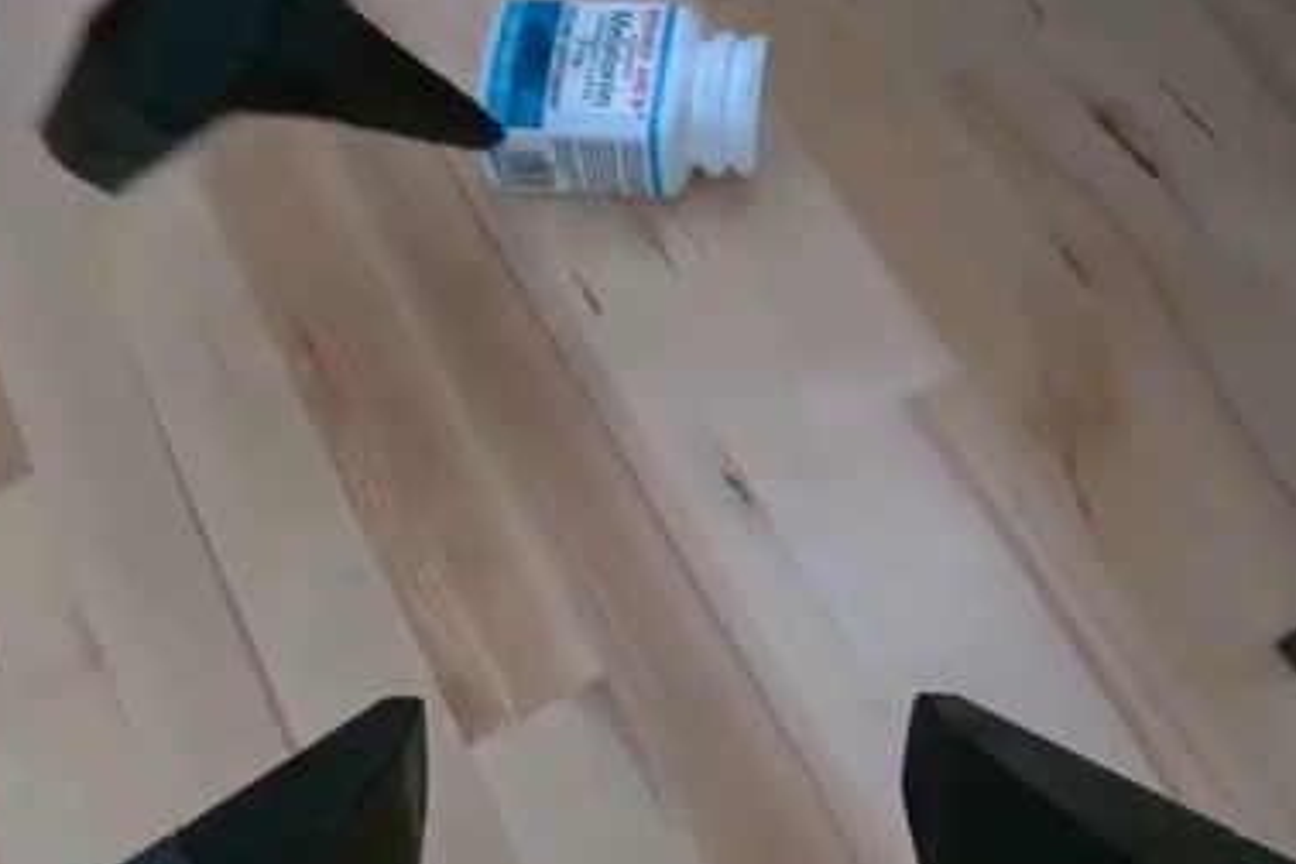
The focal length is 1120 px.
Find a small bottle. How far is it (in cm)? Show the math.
Location: (618, 90)
Edge pixels: (619, 192), (625, 4)
Span in pixels = √((625 − 619)² + (192 − 4)²) = 188 px
Physical span ≈ 5.3 cm
Distance = focal length × physical span ÷ span in pixels = 1120 × 5.3 ÷ 188 = 31.6 cm
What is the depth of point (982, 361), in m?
0.321
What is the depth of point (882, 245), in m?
0.335
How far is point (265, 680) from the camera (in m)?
0.327
